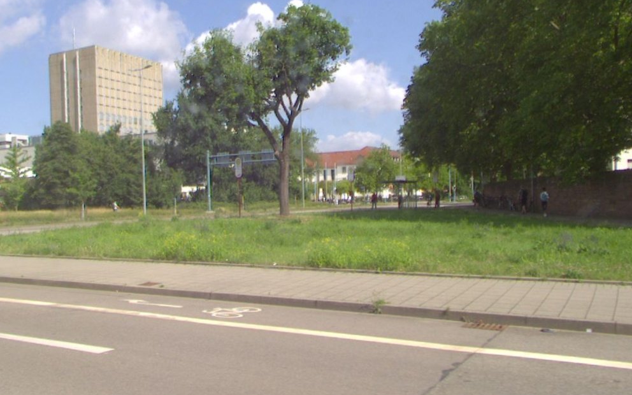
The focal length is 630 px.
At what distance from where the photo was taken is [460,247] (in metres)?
16.6

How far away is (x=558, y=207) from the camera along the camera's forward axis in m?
40.0

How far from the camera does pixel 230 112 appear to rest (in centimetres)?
3060

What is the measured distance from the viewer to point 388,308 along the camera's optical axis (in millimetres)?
9200

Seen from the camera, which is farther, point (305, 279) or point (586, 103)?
point (586, 103)

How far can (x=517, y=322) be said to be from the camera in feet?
27.7

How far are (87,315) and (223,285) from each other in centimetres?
290

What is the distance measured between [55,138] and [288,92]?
5233 cm

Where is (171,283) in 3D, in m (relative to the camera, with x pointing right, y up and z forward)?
(-2.75, -1.56, 11.57)

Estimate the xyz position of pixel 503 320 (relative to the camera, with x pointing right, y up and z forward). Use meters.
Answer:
(2.42, -1.54, 8.50)

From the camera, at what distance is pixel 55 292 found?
11257mm

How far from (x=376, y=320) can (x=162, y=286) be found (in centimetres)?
438

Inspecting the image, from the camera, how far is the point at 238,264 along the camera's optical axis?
13746 millimetres

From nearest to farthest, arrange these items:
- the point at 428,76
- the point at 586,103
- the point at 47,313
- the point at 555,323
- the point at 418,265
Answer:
the point at 555,323 → the point at 47,313 → the point at 418,265 → the point at 586,103 → the point at 428,76

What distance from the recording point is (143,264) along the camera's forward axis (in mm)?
14454

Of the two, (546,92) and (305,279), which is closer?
(305,279)

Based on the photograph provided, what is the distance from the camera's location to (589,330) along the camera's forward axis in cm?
807

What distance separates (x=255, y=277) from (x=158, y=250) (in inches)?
148

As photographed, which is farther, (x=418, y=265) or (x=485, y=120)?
(x=485, y=120)

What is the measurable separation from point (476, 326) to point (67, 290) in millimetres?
7513

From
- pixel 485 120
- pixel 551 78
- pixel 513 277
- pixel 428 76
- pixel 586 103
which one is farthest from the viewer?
pixel 485 120

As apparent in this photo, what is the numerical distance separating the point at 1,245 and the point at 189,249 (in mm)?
8223

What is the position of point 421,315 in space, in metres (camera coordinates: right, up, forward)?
(1.45, -1.59, 8.96)
